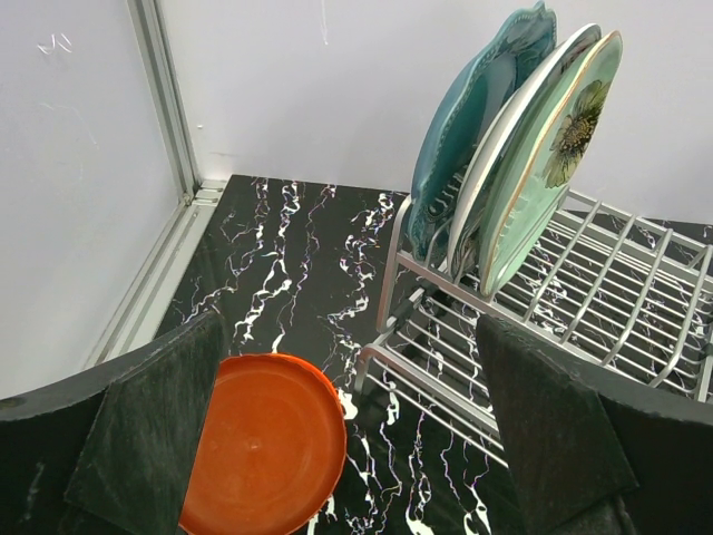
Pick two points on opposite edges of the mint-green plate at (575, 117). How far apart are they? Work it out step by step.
True size ~ 16.0 cm
Edges: (480, 284), (599, 40)
Apparent size = sqrt((599 - 480)**2 + (284 - 40)**2) = 271 px
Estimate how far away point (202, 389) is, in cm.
12.8
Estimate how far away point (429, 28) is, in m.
0.566
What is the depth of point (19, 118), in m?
0.391
